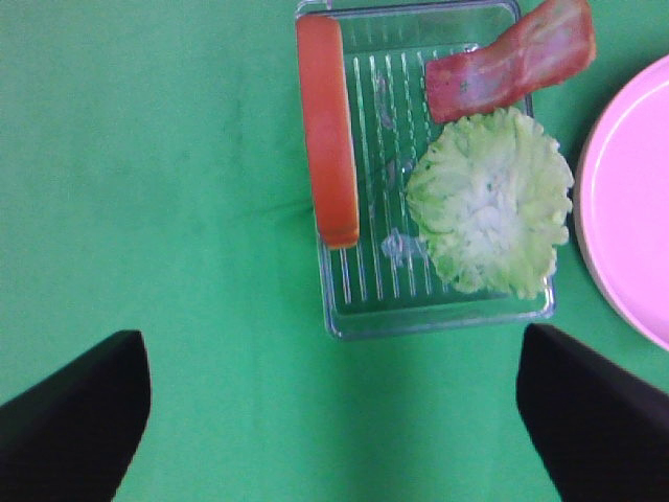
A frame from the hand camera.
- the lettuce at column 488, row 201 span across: 10cm
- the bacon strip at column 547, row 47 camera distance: 28cm
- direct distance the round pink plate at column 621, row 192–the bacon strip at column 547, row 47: 12cm
